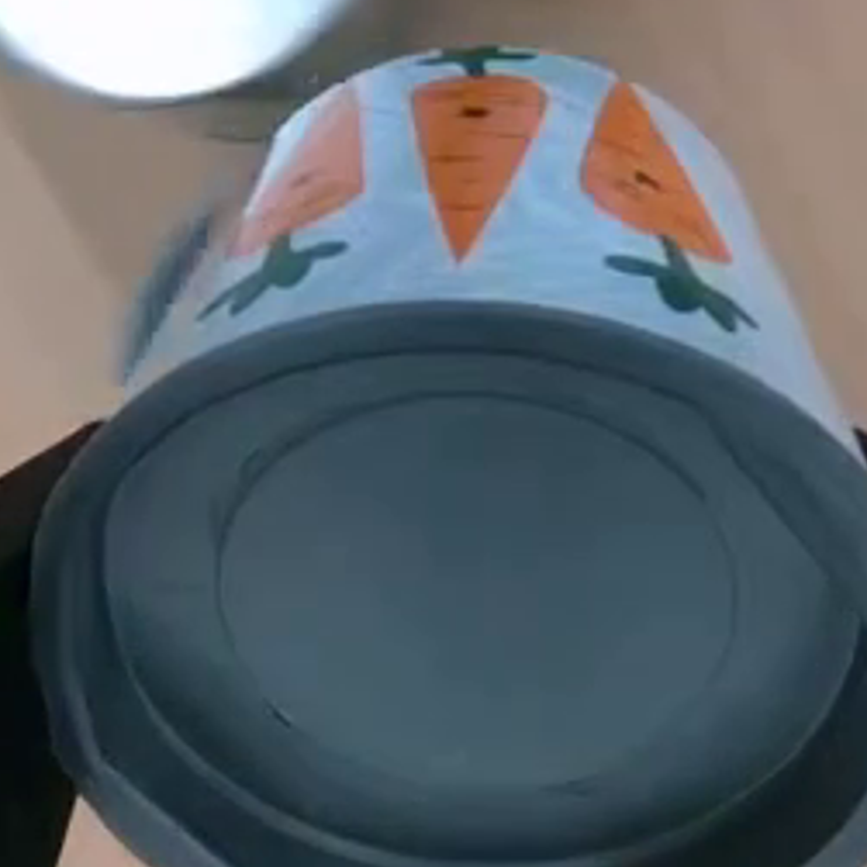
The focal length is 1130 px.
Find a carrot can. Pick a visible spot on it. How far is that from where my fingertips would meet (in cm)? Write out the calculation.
Where the fingertips would meet: pixel (473, 462), depth ≈ 10.9 cm
Carrot can: pixel (485, 547), depth ≈ 8.0 cm
Ahead = object depth - fingertip depth = 8.0 - 10.9 = -2.9 cm
Right of the fingertips ≈ -0.2 cm
Down from the fingertips ≈ 0.1 cm
Distance = √(ahead² + right² + down²) = √((-2.9)² + (-0.2)² + 0.1²) = 2.9 cm
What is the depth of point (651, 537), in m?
0.08
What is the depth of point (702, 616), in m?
0.08
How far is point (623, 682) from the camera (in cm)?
8.3
